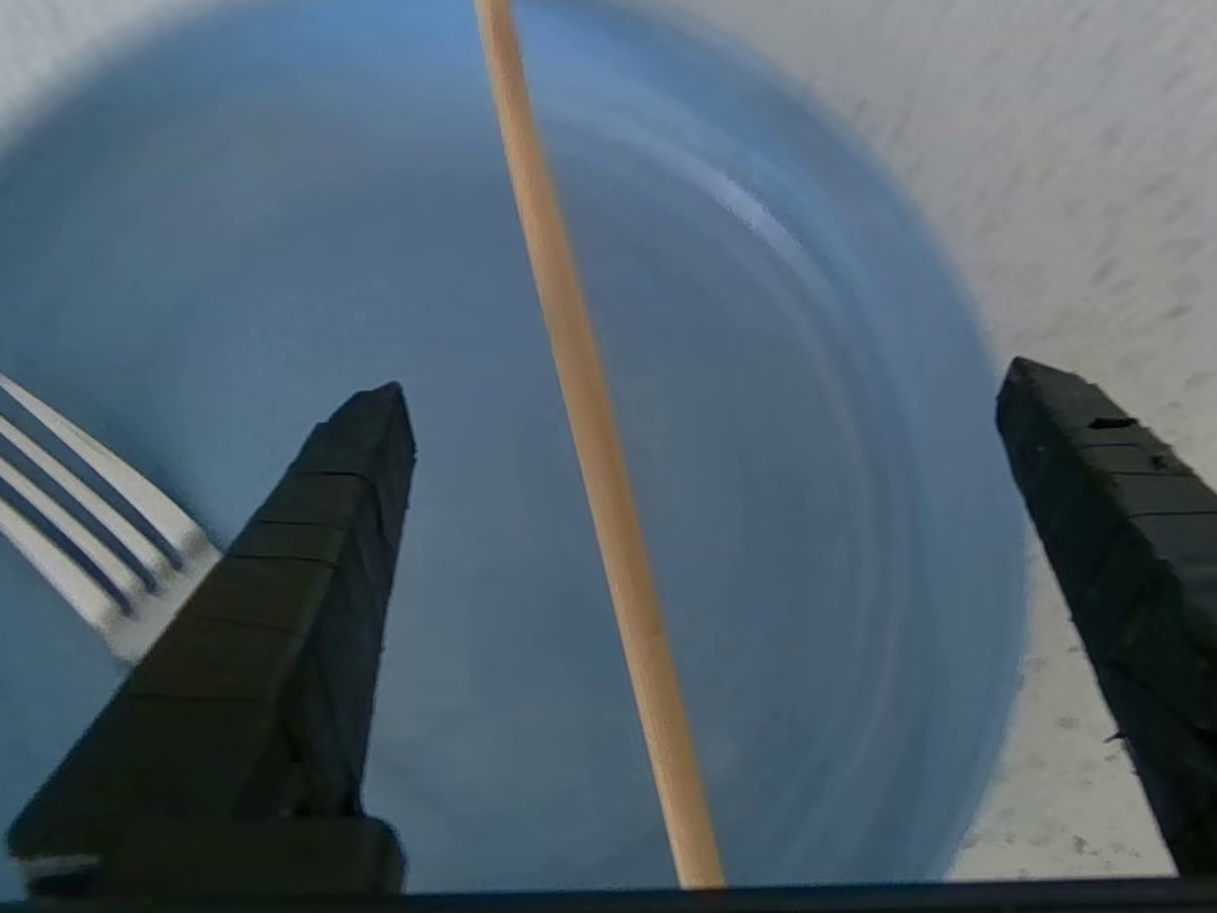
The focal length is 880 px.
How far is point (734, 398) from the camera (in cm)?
17.3
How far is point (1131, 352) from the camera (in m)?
0.182
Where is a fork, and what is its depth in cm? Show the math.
Pixel: (130, 606)
Edges: (20, 549), (117, 457)
Size in the image = √((117 - 20)² + (549 - 457)²) = 134 px
Real size ≈ 2.5 cm
Depth = focal length × real size / size in the image = 880 × 2.5 / 134 = 16.4 cm
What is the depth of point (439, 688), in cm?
17.4
